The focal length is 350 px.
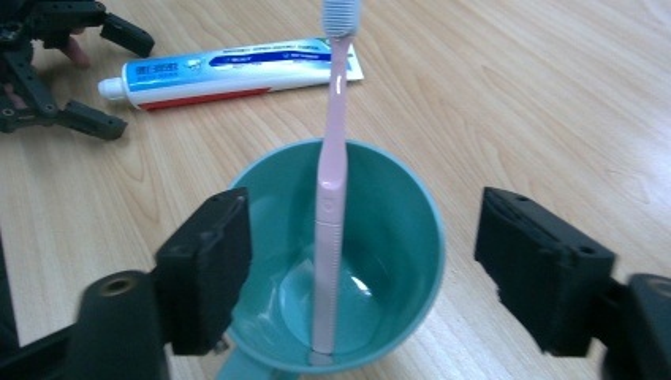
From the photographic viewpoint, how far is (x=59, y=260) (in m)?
0.232

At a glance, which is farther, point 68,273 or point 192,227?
point 68,273

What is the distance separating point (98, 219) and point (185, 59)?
137 millimetres

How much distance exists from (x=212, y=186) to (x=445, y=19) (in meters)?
0.263

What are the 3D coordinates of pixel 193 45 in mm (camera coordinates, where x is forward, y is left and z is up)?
(329, 136, 139)

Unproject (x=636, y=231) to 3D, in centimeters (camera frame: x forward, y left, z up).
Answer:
(22.1, -19.6, -2.7)

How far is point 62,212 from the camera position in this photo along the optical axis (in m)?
0.250

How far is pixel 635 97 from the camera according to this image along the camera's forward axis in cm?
27.3

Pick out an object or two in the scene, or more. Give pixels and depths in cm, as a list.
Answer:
- cup (426, 227): 12.7 cm
- toothbrush (328, 197): 14.2 cm
- tube (236, 72): 27.2 cm

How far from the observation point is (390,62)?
0.304 meters

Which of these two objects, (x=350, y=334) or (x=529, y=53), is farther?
(x=529, y=53)

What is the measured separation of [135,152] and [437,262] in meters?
0.259

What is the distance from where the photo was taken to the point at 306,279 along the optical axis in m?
0.208

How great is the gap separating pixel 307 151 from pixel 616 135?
24.9 cm

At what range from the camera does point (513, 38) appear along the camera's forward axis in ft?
1.020

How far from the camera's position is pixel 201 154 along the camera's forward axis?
26.7cm

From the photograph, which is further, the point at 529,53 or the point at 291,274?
the point at 529,53

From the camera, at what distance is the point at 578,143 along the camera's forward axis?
0.255 metres
